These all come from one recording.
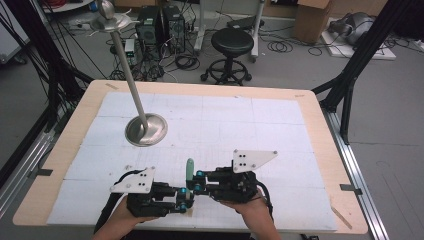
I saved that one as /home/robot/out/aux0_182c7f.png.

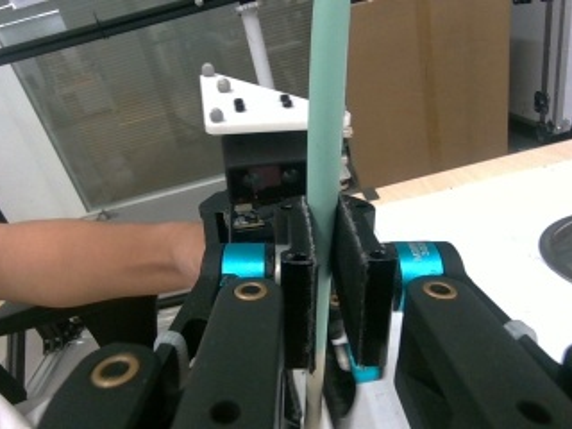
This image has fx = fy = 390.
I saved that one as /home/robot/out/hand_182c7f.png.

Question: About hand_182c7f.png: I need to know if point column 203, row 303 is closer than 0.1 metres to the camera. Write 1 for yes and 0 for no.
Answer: 1

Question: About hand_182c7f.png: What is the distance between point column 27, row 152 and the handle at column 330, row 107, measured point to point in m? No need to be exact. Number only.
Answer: 2.75

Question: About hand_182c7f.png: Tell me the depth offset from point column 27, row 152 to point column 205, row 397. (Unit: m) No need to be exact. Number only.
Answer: -2.26

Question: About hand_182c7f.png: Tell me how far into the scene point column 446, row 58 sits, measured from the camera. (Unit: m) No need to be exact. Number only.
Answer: 1.62

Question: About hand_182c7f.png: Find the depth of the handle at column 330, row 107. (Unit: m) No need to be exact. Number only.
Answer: 0.08

